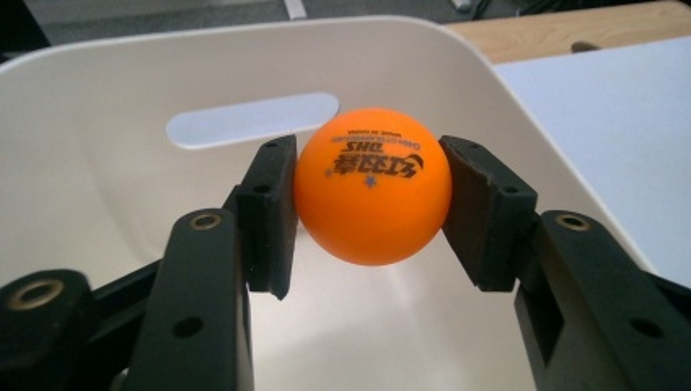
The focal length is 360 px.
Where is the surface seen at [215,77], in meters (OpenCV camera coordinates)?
(-0.054, -0.050, 0.147)

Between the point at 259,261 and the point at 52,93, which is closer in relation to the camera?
the point at 259,261

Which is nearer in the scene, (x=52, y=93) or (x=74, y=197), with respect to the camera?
(x=52, y=93)

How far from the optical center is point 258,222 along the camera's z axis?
0.081 meters

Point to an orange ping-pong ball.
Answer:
[372,196]

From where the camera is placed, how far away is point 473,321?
0.631ft

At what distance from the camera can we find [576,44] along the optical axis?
0.462 m

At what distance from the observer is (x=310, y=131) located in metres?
0.194

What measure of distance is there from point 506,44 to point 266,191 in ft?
1.516

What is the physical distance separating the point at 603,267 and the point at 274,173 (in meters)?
0.072

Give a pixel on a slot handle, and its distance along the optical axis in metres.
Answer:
(251,119), 0.307 metres

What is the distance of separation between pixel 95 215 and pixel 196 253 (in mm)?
137

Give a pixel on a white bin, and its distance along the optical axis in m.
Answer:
(105, 188), 0.165 m

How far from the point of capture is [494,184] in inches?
3.22

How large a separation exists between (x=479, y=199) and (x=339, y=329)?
0.530 feet

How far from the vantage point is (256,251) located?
0.084 meters

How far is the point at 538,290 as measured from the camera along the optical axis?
78 mm

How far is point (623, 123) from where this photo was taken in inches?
14.06

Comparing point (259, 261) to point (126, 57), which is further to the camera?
point (126, 57)

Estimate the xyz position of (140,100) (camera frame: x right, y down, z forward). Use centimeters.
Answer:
(-8.4, -3.9, 14.4)
